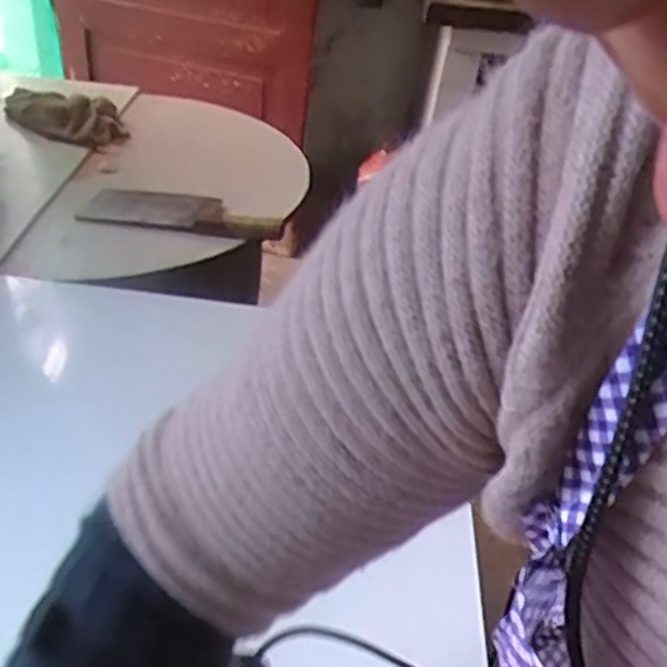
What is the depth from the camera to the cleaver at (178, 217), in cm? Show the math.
Opposite edges: (86, 202), (283, 225)
True size parallel to the image plane ≈ 28.4 cm
Size in pixels = √((283 - 86)² + (225 - 202)²) = 198 px
Focal length ≈ 720 px
Depth = focal length · true size / size in pixels = 720 · 28.4 / 198 = 103.3 cm
